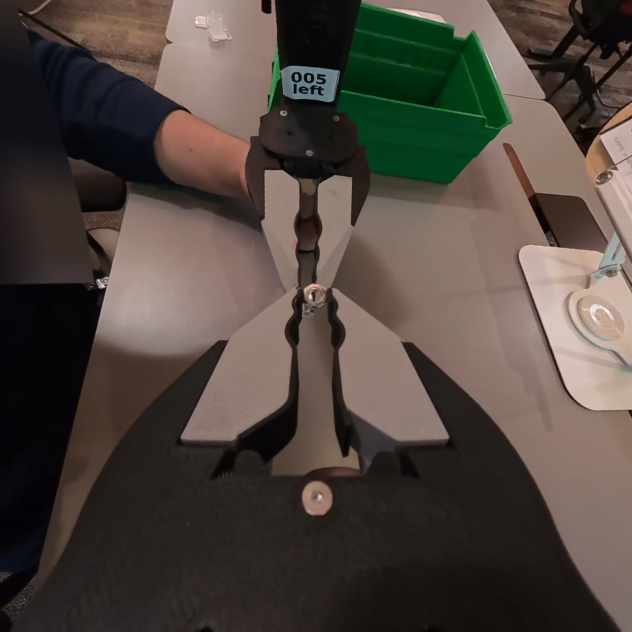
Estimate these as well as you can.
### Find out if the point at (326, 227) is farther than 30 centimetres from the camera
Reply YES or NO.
NO

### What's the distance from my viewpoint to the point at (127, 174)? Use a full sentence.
Measured from the camera, the point at (127, 174) is 31.2 centimetres away.

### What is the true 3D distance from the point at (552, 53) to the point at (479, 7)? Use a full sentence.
A straight line from the point at (552, 53) to the point at (479, 7) would be 276.8 centimetres long.

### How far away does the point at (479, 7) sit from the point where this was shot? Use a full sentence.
From the lens, the point at (479, 7) is about 69.6 centimetres away.

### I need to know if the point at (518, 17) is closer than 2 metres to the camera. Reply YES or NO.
NO

